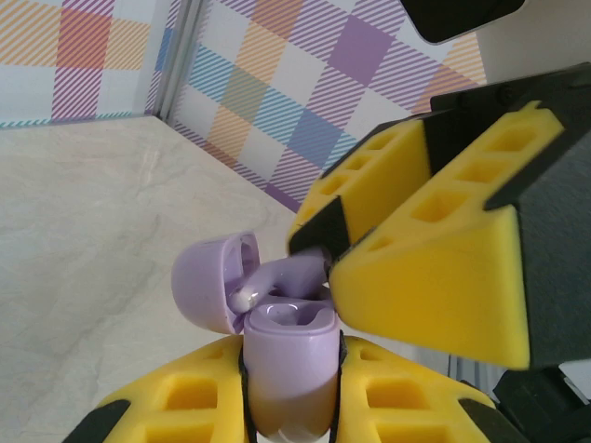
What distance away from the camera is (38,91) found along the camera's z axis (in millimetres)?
557

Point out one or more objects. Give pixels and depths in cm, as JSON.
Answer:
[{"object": "charging case", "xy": [288, 356], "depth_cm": 6.7}, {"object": "lid", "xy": [214, 282], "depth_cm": 7.5}]

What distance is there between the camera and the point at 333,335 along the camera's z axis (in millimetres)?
70

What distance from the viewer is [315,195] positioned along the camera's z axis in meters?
0.120

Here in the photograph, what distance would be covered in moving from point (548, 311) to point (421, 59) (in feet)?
2.063

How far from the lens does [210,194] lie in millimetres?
619

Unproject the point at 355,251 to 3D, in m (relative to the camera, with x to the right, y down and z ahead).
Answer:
(0.013, 0.007, 0.082)

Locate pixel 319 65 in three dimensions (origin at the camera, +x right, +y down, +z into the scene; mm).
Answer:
(45, -288, 675)

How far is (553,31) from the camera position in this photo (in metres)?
0.108

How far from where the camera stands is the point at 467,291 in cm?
7.0

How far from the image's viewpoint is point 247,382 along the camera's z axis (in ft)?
0.235

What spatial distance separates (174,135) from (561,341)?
753 mm

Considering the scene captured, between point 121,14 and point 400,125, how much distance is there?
66.6cm

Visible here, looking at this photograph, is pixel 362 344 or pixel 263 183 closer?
pixel 362 344

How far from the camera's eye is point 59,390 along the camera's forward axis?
28.5cm

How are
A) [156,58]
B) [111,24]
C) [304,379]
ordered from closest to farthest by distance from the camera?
[304,379] < [111,24] < [156,58]

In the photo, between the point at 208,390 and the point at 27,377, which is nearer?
the point at 208,390

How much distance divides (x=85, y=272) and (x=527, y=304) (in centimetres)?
41.5
